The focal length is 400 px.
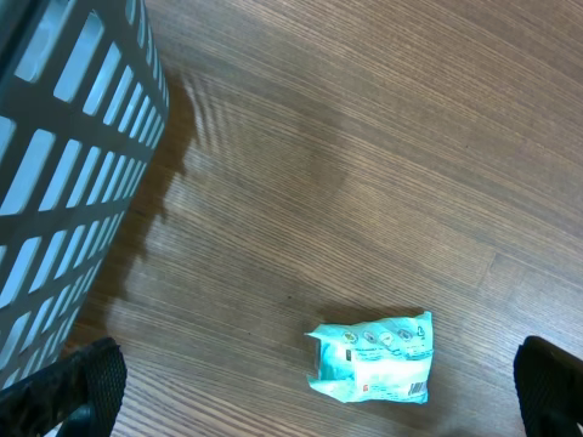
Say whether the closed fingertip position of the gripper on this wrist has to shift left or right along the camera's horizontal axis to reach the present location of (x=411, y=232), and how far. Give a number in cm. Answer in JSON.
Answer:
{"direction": "right", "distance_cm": 10.1}

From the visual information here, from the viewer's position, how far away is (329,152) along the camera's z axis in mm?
340

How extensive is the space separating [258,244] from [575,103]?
1.081 ft

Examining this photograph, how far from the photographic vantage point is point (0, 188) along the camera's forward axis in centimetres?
10.4

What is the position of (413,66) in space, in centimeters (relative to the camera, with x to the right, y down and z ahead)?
(10.9, -13.6, 34.3)

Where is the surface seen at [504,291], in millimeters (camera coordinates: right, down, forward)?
(202, 70, 358)

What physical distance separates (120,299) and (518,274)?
35.5 centimetres

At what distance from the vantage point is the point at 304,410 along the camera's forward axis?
34.6cm

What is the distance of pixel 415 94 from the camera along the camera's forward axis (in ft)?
1.129

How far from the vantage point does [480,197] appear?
0.353 m

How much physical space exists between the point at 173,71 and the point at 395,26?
0.194 meters

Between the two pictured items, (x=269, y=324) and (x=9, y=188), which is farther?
(x=269, y=324)

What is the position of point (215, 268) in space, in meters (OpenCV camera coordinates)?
(-0.063, 0.042, 0.336)

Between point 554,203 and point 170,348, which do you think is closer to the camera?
point 170,348

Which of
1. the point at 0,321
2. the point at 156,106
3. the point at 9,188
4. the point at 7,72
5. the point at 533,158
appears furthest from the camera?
the point at 533,158

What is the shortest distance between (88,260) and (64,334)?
0.280 feet

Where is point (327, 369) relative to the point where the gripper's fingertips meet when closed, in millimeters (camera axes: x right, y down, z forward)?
(23, 90, 227)

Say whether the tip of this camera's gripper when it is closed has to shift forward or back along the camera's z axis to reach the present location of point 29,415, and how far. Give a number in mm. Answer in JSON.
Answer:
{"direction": "back", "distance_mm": 24}

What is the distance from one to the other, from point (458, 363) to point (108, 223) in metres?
0.318

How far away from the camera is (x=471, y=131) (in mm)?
350

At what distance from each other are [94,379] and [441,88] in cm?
34.8

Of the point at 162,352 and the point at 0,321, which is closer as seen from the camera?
the point at 0,321

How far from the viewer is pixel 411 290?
350 millimetres

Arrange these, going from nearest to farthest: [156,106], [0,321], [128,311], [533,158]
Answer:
[0,321], [156,106], [128,311], [533,158]

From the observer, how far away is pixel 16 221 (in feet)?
0.398

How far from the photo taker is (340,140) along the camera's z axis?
340mm

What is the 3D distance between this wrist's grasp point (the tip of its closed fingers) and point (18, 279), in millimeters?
115
